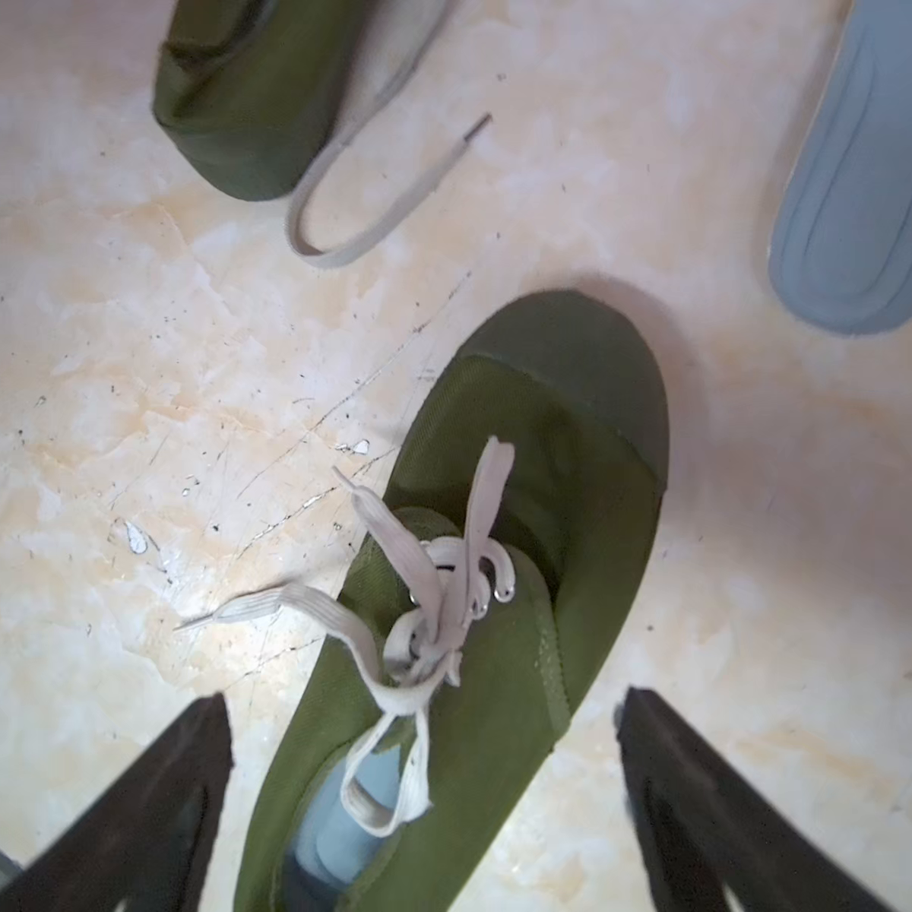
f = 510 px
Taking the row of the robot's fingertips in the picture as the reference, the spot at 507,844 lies below it.
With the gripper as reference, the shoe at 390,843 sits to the left.
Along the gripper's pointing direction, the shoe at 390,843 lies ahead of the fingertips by 4 centimeters.
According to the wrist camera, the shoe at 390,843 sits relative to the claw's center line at 11 centimeters down.
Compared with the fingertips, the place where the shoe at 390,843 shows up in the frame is lower.
